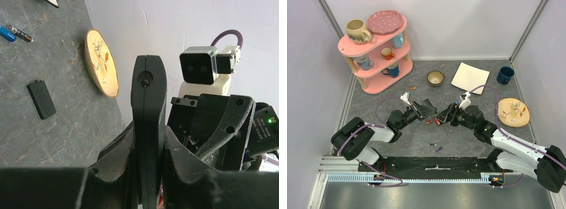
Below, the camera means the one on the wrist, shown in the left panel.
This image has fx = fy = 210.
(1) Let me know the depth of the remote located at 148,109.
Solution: approx. 7.6 cm
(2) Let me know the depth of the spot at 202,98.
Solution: approx. 23.4 cm
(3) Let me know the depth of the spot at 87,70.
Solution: approx. 54.9 cm
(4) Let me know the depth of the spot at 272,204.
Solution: approx. 2.9 cm
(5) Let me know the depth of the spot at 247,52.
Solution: approx. 67.5 cm
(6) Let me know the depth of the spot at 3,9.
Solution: approx. 31.6 cm
